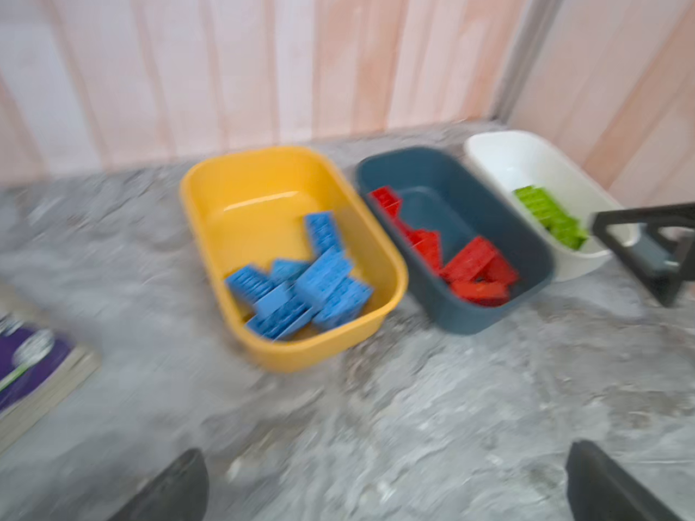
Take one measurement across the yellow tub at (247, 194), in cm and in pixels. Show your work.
Real span ≈ 17.0 cm
Edges: (212, 286), (367, 208)
Span in the image = sqrt((367 - 212)^2 + (286 - 208)^2) = 174 px
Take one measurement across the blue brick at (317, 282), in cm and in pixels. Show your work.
Real span ≈ 6.4 cm
Edges: (303, 301), (342, 254)
Span in the image = sqrt((342 - 303)^2 + (301 - 254)^2) = 61 px
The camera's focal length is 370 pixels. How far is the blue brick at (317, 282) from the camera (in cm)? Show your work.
Distance from the camera = focal length * real span / span in the image = 370 * 6.4 / 61 = 38.8 cm
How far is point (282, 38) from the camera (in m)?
0.49
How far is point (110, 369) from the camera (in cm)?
31.0
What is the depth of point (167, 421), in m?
0.29
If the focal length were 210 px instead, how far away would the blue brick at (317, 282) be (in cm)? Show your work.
Distance from the camera = focal length * real span / span in the image = 210 * 6.4 / 61 = 22.0 cm
